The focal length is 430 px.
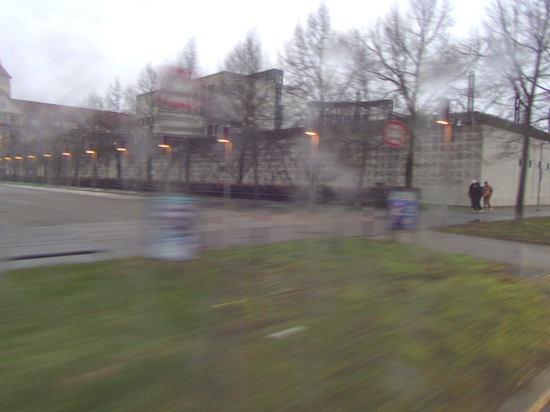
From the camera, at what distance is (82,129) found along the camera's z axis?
185 feet

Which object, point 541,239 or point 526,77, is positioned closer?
point 541,239

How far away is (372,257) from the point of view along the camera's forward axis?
27.1 ft

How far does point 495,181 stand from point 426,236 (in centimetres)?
2260

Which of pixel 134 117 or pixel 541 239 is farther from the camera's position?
pixel 134 117

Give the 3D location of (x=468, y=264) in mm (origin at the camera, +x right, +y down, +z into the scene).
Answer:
(3343, 979, 7916)

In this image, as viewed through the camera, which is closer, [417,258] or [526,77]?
[417,258]

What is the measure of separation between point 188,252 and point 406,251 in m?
4.39

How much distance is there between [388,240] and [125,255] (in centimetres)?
598

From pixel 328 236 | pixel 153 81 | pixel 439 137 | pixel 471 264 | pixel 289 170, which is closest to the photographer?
pixel 153 81

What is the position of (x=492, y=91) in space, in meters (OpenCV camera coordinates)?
(8.45, -4.35, 17.54)

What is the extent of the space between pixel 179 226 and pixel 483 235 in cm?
850

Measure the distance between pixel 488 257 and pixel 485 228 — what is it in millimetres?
5518

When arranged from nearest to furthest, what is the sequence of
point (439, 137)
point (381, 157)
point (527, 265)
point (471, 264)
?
point (471, 264) < point (527, 265) < point (439, 137) < point (381, 157)

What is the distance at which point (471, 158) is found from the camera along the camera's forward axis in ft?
101

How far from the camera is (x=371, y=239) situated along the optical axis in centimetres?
1041

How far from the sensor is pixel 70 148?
39012 millimetres

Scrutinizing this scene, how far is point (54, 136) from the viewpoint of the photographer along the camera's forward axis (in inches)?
2109

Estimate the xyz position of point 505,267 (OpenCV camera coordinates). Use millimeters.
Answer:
(4016, 1032, 8044)

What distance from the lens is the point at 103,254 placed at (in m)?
7.52

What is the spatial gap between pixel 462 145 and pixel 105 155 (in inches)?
1293

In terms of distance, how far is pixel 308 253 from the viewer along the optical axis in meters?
8.17

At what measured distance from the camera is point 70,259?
648 centimetres
